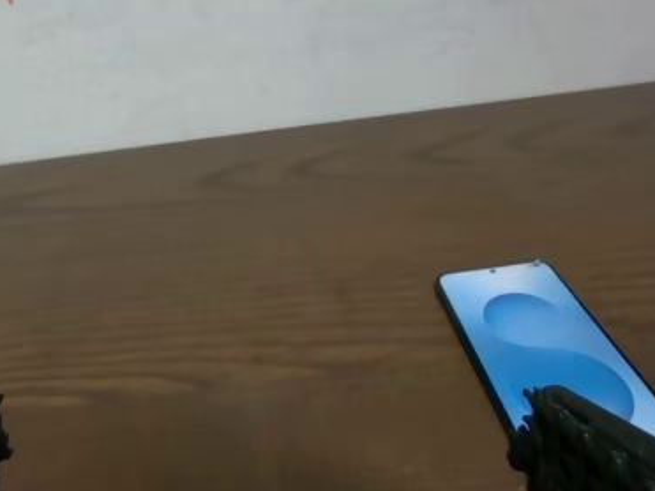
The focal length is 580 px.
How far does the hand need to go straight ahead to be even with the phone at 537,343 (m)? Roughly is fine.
The approach depth from the fingertips to the phone at 537,343 is about 0.18 metres.
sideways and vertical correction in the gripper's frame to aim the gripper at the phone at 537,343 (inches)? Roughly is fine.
In the gripper frame, pointing the fingers straight at the phone at 537,343 calls for a shift of 6 inches right and 5 inches down.
